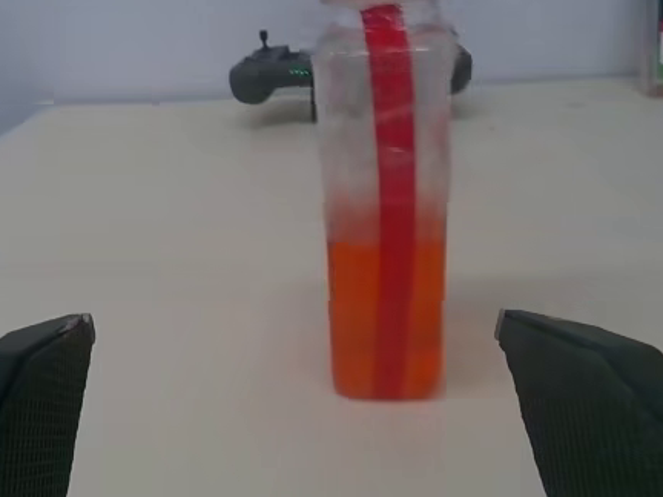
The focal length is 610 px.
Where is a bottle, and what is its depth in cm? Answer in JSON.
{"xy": [384, 54], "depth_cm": 17.2}
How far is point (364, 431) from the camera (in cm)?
22.1
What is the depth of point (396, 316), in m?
0.213
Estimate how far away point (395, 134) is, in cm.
18.2
